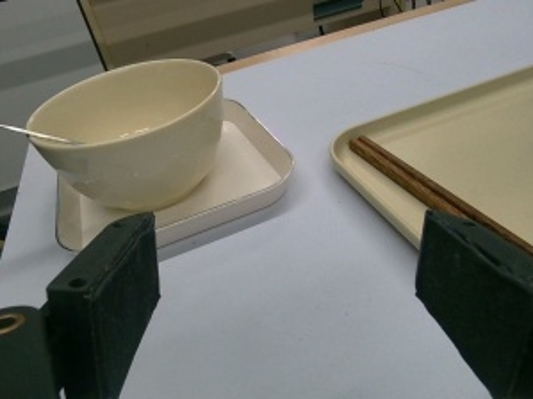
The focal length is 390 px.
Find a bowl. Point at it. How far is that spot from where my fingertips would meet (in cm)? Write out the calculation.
Where the fingertips would meet: at (281, 238), depth: about 11.4 cm
Bowl: at (141, 113), depth: about 28.9 cm
Forward = object depth - fingertip depth = 28.9 - 11.4 = 17.5 cm
Right of the fingertips: about -9.0 cm
Down from the fingertips: about -8.2 cm
Distance = sqrt(forward^2 + right^2 + down^2) = sqrt(17.5^2 + (-9.0)^2 + (-8.2)^2) = 21.3 cm
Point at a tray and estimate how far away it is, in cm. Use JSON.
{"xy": [243, 184], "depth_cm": 25.8}
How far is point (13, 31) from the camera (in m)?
1.152
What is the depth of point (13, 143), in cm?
133.3
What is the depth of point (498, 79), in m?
0.293
